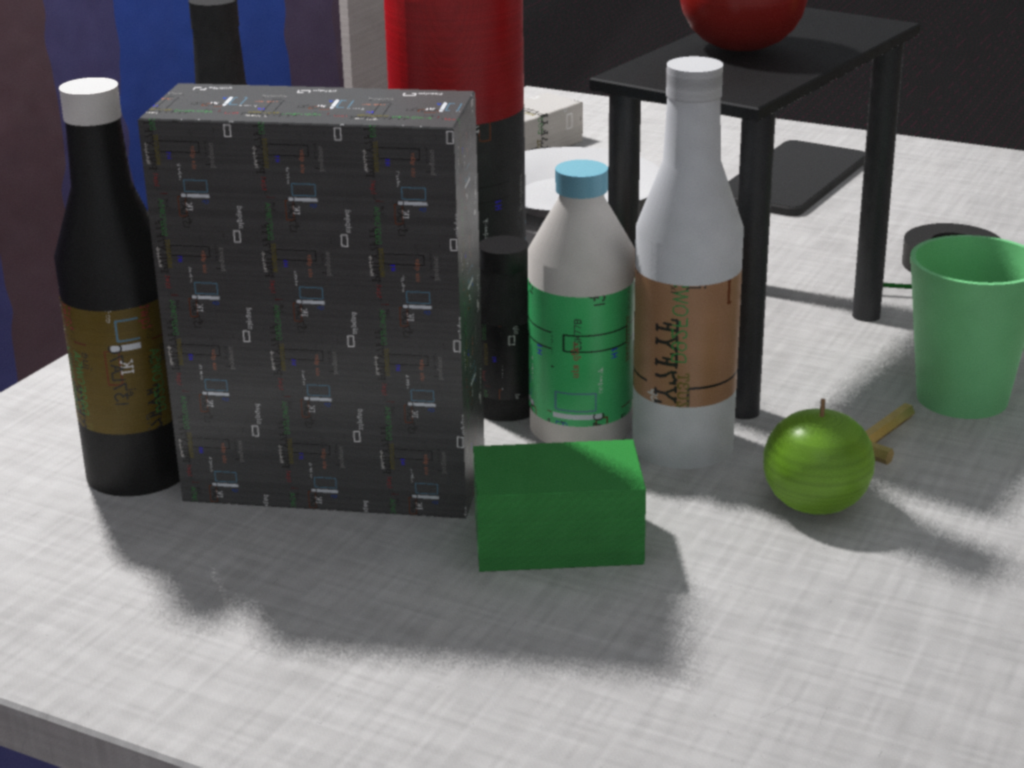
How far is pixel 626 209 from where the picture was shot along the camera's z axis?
1037 millimetres

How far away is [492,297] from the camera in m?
1.01

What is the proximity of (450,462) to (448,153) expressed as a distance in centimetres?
17.6

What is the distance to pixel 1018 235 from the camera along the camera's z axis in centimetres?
130.8

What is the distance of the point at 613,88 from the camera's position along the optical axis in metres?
0.99

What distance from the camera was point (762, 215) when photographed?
98.4 centimetres

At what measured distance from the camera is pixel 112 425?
0.95m

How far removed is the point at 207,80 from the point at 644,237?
313 millimetres

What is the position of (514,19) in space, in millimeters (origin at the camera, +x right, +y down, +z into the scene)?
(2, -227, 1064)

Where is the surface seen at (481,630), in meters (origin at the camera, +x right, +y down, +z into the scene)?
(-0.015, 0.122, 0.845)

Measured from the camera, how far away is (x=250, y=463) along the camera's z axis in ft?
3.10

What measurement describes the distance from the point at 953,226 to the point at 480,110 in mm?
409

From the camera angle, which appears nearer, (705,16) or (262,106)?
(262,106)

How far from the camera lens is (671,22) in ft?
14.54

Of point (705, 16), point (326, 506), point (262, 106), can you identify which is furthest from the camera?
point (705, 16)

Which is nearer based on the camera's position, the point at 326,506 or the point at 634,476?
the point at 634,476

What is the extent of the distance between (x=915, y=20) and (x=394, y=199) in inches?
150.05
